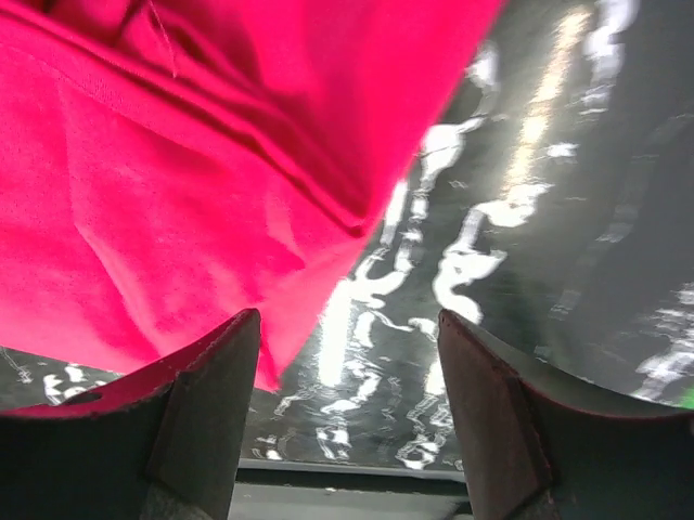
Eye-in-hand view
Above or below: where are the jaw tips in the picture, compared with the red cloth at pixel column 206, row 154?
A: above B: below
B
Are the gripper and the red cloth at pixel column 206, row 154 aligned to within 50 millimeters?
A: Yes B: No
B
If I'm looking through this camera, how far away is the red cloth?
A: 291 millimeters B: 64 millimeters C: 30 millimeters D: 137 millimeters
D
